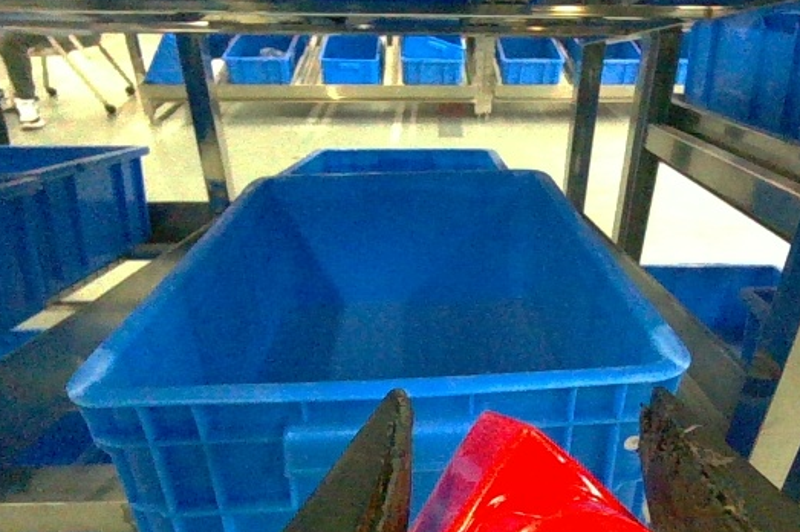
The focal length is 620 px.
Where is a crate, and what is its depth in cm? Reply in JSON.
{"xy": [201, 422], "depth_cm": 30.1}
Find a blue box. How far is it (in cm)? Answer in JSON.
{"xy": [334, 159], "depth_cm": 107.4}
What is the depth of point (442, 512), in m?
0.084
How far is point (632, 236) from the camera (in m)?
1.144
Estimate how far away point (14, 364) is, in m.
0.564
